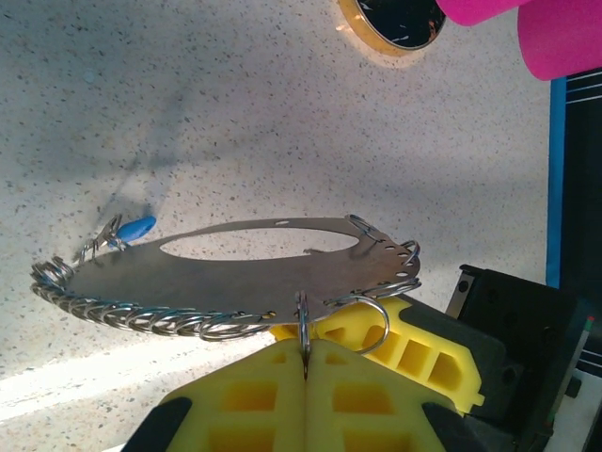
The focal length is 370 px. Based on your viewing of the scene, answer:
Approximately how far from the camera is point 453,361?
0.120 meters

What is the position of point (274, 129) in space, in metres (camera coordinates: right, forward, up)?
(-0.025, 0.336, 0.088)

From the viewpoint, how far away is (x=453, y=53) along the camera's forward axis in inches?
17.90

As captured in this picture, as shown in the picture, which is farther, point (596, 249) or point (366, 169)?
point (596, 249)

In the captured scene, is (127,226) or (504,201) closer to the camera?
(127,226)

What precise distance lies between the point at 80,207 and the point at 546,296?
11.14 inches

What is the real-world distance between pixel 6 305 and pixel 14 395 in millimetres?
63

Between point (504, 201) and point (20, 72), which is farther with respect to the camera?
point (504, 201)

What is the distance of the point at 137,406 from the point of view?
0.291 m

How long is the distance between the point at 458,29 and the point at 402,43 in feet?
0.428

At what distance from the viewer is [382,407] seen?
0.067 metres

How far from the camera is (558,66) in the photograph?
0.937 feet

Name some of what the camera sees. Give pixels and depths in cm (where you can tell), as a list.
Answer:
- tape roll (395, 24): 37.5 cm
- keyring (235, 273)
- blue-headed key (134, 227): 26.0 cm

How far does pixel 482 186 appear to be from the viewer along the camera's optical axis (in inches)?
19.74

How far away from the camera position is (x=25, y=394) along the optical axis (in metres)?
0.253

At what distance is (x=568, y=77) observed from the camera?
0.608 metres

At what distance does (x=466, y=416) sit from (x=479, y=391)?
0.011 meters

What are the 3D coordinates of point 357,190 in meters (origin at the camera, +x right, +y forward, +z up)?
(0.061, 0.391, 0.037)
